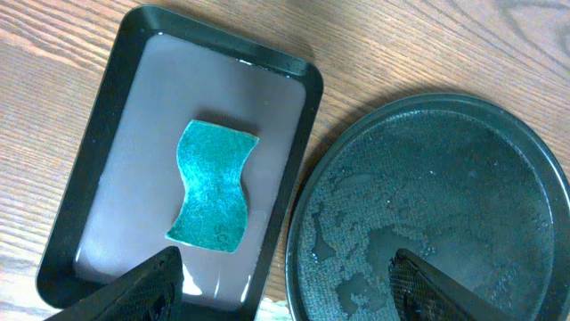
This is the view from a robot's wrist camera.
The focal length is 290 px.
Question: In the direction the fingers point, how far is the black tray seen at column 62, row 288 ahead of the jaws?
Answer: 4.2 in.

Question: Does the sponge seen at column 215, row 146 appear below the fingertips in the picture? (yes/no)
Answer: No.

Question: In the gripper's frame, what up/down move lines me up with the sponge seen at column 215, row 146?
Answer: Down 1.3 in.

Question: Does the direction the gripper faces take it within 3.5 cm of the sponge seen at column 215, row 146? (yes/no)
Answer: No.

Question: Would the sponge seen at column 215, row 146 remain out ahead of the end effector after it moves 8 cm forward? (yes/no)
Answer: Yes.

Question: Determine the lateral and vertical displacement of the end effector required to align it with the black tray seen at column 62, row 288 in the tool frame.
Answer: Left 7.8 in / down 5.6 in.

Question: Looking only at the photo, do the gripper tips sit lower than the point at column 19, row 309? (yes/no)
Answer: No.

